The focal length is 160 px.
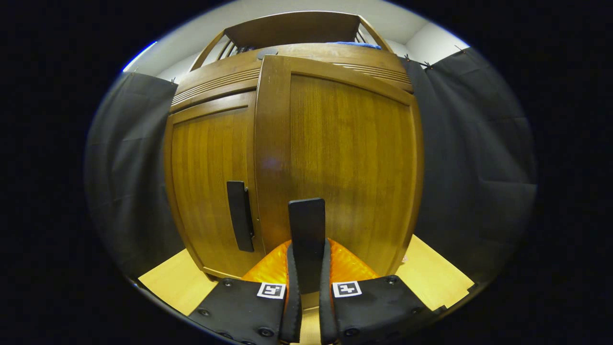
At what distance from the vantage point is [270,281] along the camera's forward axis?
73 mm

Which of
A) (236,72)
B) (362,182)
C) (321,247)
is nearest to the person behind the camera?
(321,247)

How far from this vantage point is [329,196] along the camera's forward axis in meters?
0.186

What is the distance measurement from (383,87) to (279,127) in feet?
0.610

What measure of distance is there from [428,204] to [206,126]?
1168 millimetres

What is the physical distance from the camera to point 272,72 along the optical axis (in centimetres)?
12.9

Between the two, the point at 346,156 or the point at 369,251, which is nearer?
the point at 346,156

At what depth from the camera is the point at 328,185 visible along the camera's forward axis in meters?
0.184

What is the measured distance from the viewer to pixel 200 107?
0.763 ft

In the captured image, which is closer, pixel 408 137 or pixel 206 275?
pixel 408 137

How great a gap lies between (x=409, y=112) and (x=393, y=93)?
51mm

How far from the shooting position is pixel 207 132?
0.791 feet

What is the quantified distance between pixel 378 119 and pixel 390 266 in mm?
367

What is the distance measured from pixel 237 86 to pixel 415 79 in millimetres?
1160

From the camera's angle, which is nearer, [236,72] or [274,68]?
[274,68]

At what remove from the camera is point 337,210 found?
194mm

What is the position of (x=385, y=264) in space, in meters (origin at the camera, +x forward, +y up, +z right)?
(0.264, -0.232, 0.180)

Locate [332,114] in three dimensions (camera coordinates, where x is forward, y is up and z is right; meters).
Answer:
(0.171, 0.085, 0.030)

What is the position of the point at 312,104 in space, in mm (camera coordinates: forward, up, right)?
(162, 95, 6)

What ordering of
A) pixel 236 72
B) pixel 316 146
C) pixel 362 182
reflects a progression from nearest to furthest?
pixel 316 146, pixel 362 182, pixel 236 72

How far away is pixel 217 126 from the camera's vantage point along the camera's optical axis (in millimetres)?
239

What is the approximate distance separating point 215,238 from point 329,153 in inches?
12.51

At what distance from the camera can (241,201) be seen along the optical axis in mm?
218
